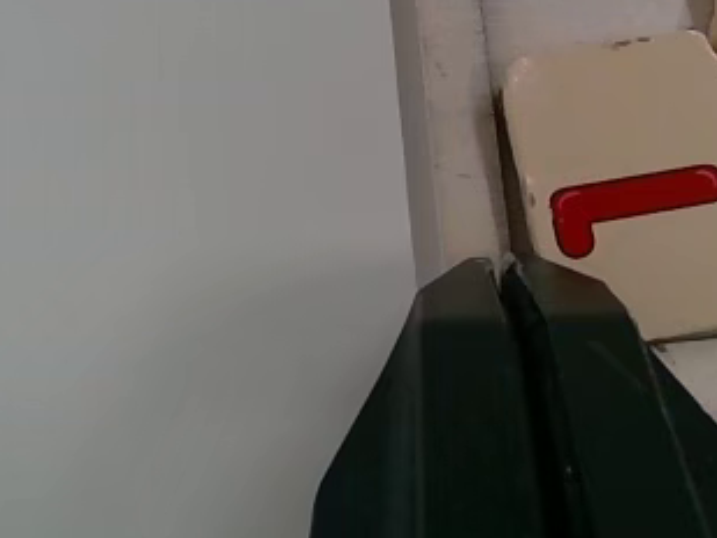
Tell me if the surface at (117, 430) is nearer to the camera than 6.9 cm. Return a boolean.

false

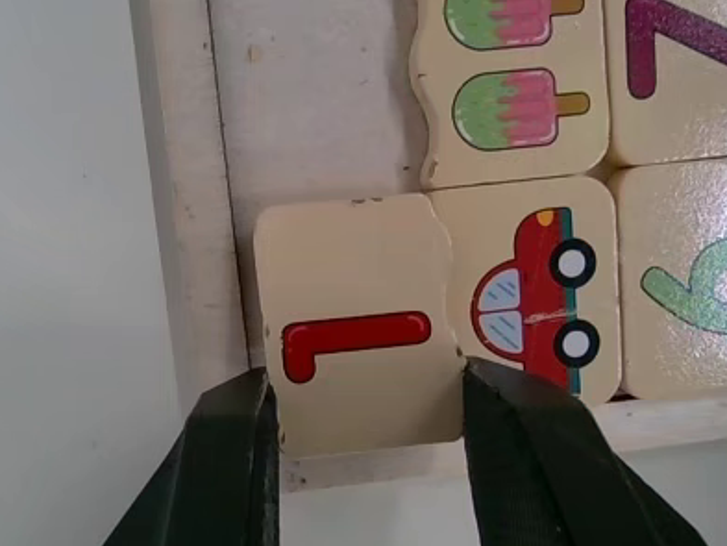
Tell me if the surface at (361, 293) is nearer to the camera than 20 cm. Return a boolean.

true

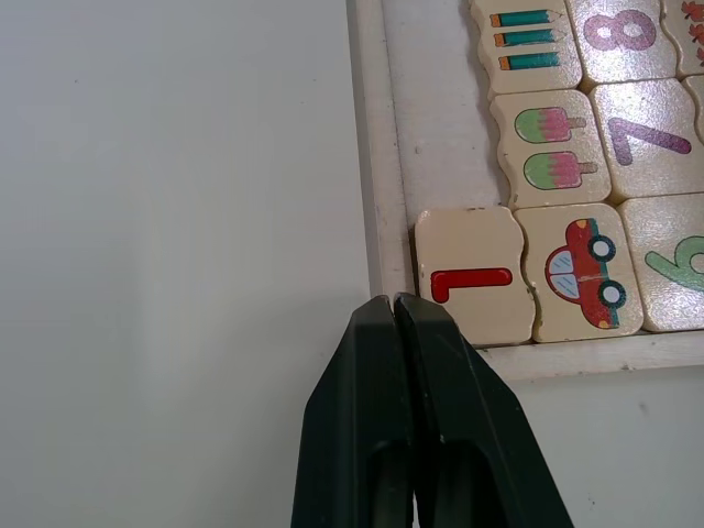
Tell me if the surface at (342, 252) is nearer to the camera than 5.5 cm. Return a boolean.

false

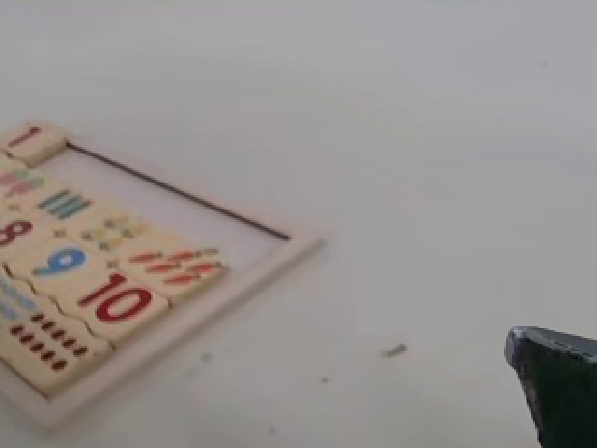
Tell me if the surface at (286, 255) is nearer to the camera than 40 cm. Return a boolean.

true

